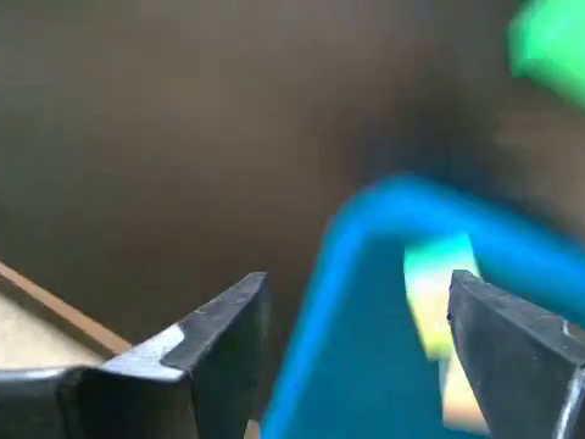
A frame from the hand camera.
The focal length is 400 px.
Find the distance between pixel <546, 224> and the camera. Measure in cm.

Approximately 17.0cm

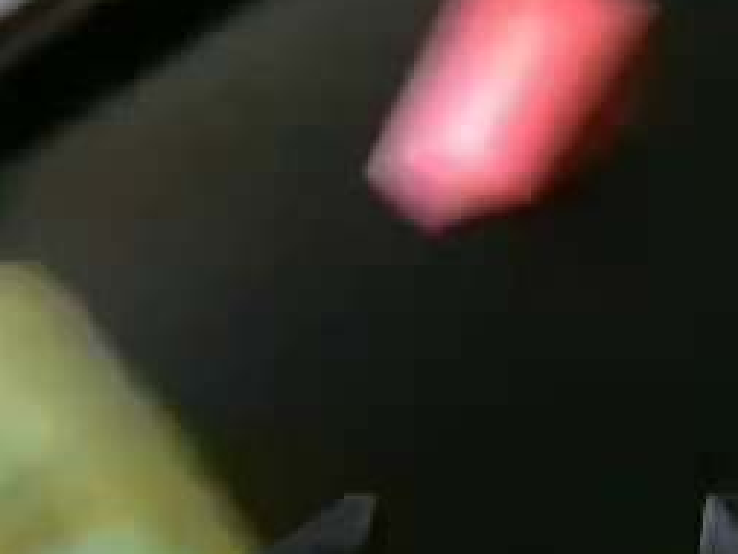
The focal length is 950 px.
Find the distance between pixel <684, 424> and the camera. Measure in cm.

Approximately 21.6cm

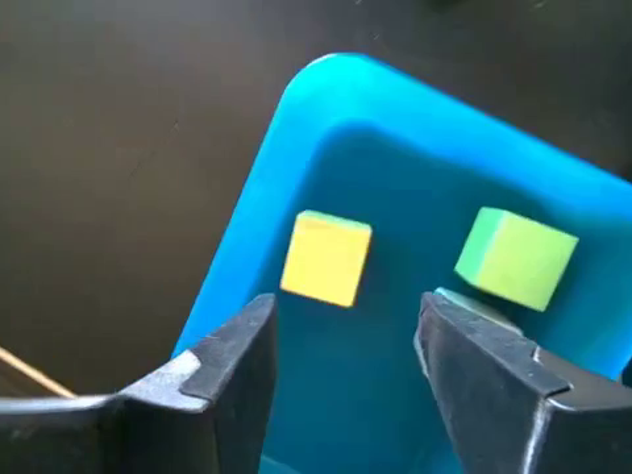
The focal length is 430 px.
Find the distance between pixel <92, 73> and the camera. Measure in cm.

Approximately 19.7cm

